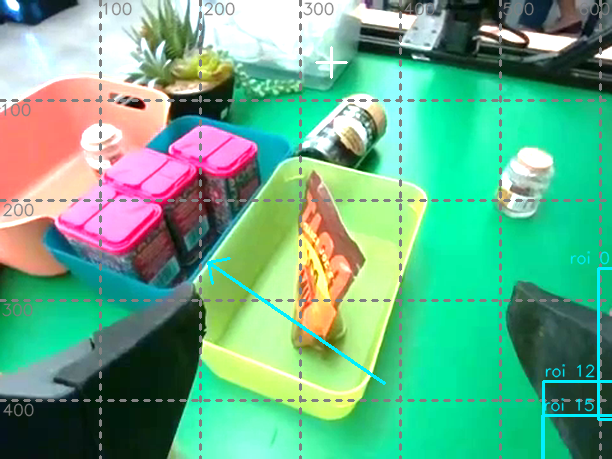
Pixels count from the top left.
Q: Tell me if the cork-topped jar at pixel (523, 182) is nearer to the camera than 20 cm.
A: No
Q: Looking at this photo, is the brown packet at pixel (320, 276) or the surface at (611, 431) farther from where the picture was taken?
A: The brown packet at pixel (320, 276) is deeper.
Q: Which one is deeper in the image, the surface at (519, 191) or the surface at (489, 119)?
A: Looks like the surface at (489, 119).
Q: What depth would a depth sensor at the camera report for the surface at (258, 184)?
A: Roughly 36.7 cm from the viewpoint.
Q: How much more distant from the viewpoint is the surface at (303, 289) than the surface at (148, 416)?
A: Approximately 20.1 cm.
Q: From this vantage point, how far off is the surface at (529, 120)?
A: The depth is 52.0 cm.
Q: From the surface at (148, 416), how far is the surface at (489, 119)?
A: Somewhere around 54.8 cm.
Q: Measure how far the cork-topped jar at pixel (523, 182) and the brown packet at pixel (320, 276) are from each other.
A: It comes to 24.2 cm.
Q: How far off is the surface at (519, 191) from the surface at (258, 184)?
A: Close to 24.3 cm.
